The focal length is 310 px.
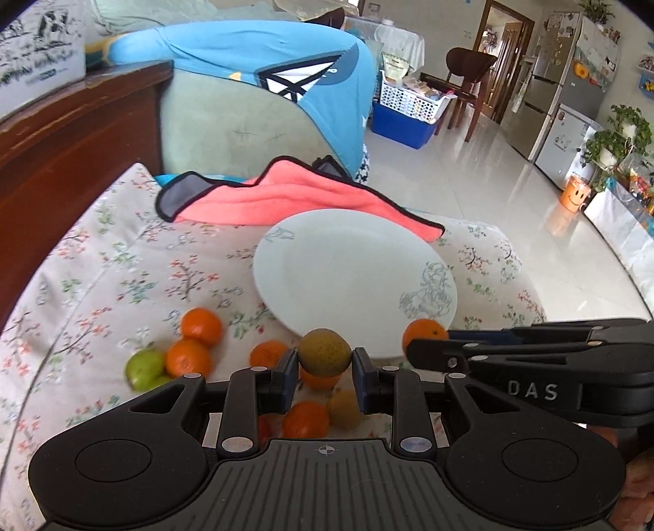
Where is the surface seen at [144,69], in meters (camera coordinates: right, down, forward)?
(-0.231, -0.269, 0.260)

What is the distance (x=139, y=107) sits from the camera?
0.305 metres

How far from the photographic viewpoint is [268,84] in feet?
1.108

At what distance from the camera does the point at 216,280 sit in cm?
27.4

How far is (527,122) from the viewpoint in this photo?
233.0cm

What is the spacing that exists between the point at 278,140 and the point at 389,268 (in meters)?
0.243

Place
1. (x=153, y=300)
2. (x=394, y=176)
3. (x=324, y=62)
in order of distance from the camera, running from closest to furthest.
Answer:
(x=153, y=300), (x=324, y=62), (x=394, y=176)

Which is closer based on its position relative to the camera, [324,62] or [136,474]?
[136,474]

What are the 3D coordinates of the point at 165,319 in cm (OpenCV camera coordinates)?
(-13.8, 3.1, 23.3)

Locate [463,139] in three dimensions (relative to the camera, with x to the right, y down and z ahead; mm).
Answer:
(1133, -1197, 2170)

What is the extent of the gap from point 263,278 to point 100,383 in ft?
0.562

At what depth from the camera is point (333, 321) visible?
10.16 inches

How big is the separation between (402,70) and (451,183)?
0.698 metres

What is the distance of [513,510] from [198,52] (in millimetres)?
497

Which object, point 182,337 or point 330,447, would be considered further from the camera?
point 182,337

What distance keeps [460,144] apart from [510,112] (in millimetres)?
1820

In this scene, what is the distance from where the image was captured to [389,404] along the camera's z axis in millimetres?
99

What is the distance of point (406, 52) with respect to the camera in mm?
1773

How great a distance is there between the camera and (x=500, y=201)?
55.82 inches

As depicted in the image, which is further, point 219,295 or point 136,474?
point 219,295

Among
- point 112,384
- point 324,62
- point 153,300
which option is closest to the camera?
point 112,384

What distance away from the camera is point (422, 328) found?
0.185m

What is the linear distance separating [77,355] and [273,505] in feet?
0.818
